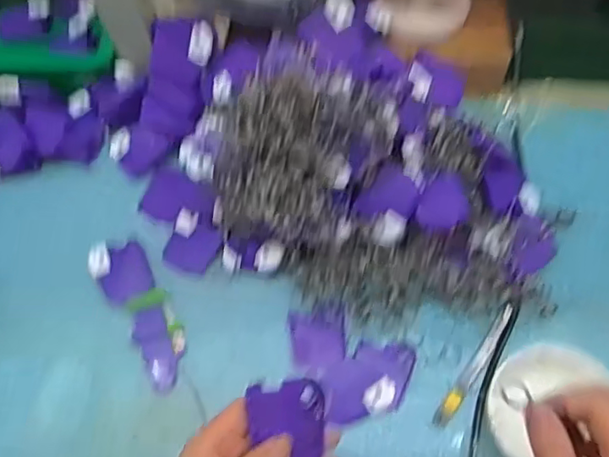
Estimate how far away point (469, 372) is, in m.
0.50
